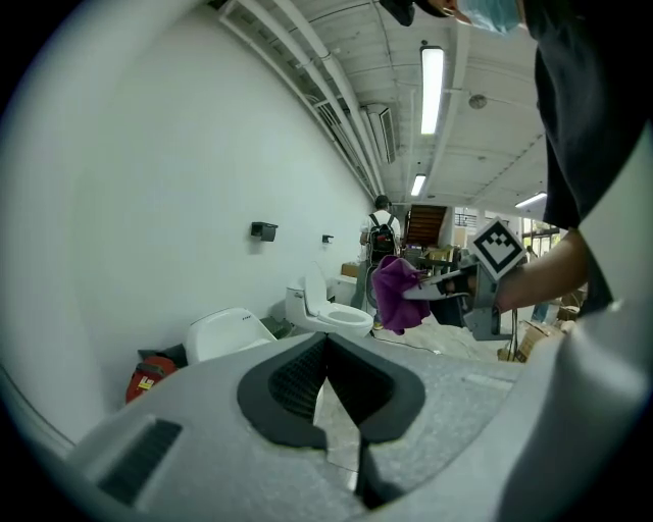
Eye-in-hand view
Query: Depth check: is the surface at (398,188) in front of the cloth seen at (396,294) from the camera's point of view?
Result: no
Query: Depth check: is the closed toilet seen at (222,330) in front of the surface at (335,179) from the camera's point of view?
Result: yes
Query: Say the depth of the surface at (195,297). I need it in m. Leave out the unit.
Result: 0.735
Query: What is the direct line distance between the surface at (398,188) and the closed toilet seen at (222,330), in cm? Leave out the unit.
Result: 505.2
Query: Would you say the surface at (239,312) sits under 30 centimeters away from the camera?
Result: no
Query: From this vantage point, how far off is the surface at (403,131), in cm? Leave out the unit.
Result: 190.2
